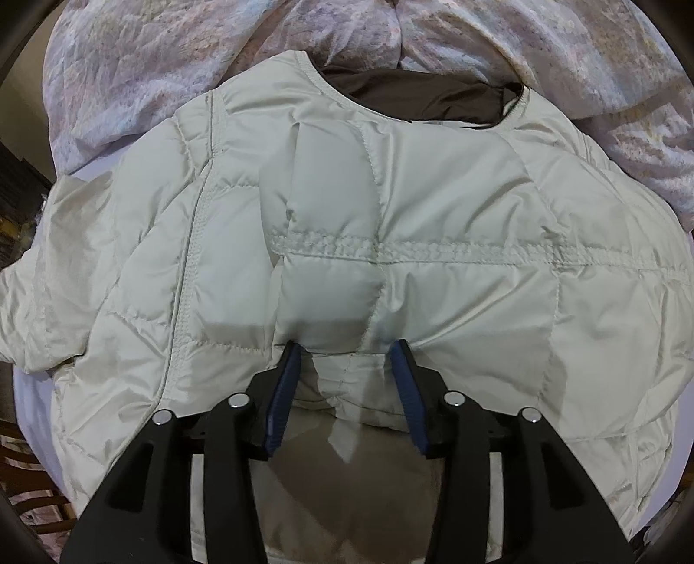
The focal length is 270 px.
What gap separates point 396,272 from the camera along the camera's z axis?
0.116 meters

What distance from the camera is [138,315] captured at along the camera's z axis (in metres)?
0.136

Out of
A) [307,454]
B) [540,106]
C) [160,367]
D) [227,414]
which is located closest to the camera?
[227,414]

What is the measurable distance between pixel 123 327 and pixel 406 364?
0.588 feet

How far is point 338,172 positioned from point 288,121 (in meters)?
0.083

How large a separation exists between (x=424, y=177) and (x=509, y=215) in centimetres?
5.1

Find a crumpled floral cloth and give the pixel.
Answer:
(173, 47)

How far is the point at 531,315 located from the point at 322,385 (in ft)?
0.356

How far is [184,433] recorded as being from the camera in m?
0.061

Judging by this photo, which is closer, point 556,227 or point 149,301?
point 556,227

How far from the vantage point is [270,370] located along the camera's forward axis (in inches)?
3.64

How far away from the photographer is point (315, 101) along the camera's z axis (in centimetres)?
16.3

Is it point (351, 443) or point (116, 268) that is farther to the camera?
point (116, 268)

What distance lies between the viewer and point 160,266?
0.143 m

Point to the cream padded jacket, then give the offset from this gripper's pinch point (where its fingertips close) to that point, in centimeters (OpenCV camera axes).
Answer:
(433, 208), offset (4.1, -7.4, -0.7)

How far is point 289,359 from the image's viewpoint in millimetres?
100

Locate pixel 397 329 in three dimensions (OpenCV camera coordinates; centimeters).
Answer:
(2.2, 2.0, 11.7)

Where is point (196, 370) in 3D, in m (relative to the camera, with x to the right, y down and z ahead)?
(-0.082, 0.047, 0.125)

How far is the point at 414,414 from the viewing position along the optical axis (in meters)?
0.075
